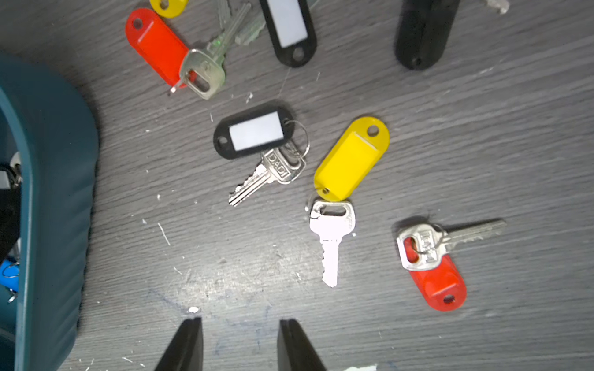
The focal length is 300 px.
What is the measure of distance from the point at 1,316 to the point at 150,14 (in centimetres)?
27.1

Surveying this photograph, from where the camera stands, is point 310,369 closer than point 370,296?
Yes

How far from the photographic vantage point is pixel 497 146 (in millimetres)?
165

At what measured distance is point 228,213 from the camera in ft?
0.62

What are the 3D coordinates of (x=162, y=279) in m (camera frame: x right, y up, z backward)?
(-0.098, -0.063, -0.207)

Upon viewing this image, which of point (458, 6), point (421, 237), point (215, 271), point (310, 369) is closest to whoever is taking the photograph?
point (310, 369)

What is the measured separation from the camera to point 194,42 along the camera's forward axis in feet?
0.52

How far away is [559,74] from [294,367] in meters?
0.17

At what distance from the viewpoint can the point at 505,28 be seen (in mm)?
150

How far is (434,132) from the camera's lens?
6.49 inches

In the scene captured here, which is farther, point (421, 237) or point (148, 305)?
point (148, 305)

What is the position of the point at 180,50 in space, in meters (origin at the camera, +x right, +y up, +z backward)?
(-0.067, 0.072, -0.157)

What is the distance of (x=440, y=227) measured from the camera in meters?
0.17

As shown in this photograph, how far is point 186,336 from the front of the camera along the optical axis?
0.09 m

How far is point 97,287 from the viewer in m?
0.21

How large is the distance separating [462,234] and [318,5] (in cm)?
13.5

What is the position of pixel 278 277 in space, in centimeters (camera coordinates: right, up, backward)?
(-1.4, -5.5, -19.8)

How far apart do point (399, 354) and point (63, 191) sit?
22.0 cm

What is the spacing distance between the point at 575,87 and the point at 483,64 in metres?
0.04

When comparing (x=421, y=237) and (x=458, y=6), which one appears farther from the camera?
(x=421, y=237)

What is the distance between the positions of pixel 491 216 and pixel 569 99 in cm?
6.0

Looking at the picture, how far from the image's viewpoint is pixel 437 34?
0.15 meters

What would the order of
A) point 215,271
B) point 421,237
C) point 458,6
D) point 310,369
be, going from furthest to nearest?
point 215,271, point 421,237, point 458,6, point 310,369
